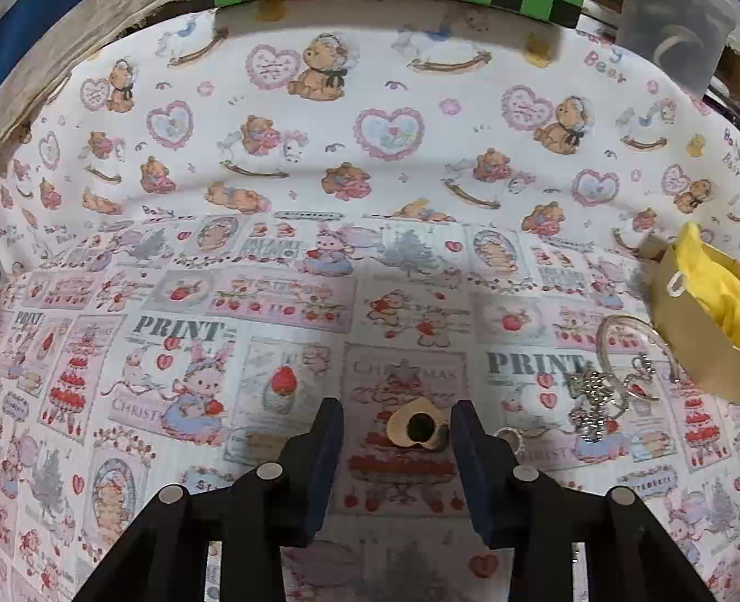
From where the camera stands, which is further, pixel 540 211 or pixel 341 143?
pixel 540 211

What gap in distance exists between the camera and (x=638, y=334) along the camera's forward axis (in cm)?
16.0

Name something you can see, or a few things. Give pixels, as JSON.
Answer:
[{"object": "heart-shaped ring", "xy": [416, 425]}]

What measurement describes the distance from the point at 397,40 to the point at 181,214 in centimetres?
18.3

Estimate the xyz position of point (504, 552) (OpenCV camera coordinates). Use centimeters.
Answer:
(4.7, 9.0, 9.0)

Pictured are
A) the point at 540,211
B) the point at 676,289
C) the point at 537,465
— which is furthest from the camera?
the point at 540,211

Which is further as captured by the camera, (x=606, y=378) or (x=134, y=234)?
(x=134, y=234)

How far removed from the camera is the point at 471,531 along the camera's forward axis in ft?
0.32

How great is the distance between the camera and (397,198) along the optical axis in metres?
0.20

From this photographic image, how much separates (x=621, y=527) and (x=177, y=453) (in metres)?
0.15

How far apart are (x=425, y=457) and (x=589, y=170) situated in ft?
0.61

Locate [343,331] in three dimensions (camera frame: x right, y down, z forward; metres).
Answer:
(-0.012, 0.014, 0.153)

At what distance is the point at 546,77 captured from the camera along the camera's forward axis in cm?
12.9

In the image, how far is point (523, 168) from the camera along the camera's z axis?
0.564 ft

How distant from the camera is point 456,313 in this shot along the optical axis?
0.16m

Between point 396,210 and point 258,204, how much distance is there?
0.300 feet

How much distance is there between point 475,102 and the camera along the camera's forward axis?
147 mm

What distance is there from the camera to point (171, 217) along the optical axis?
0.22 metres
